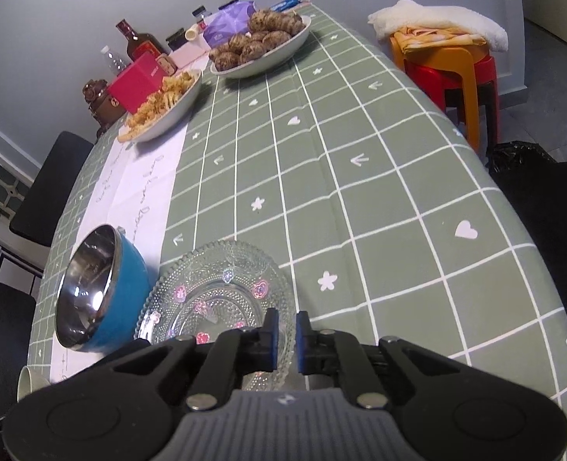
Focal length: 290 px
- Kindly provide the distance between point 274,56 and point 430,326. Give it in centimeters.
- approximately 39.1cm
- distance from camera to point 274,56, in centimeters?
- approximately 36.8cm
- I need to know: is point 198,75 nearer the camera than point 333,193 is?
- nope
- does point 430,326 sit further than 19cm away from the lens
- nope
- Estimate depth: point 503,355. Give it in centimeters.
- approximately 11.8cm
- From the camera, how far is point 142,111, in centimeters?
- approximately 47.8cm
